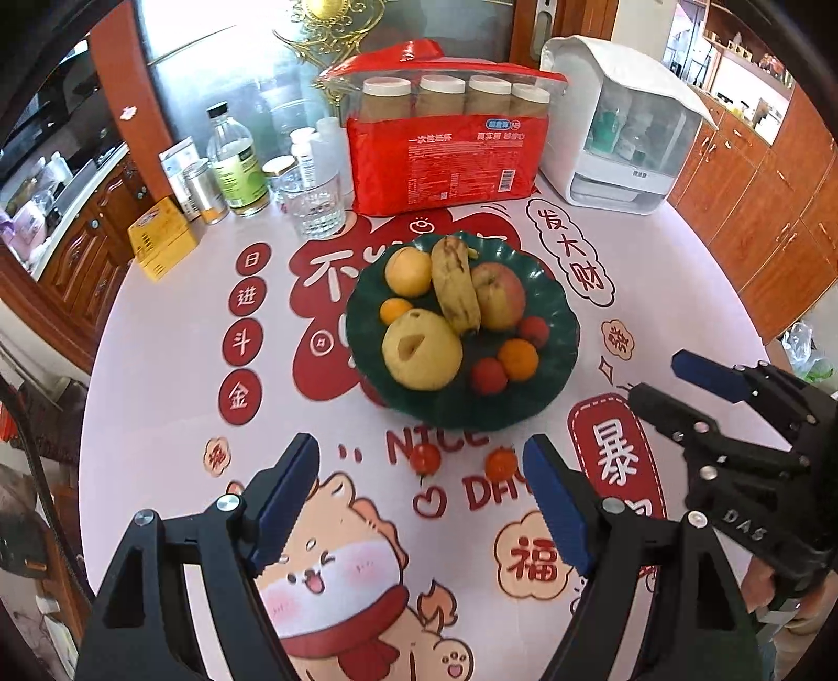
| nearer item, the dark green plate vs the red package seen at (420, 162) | the dark green plate |
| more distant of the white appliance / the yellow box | the yellow box |
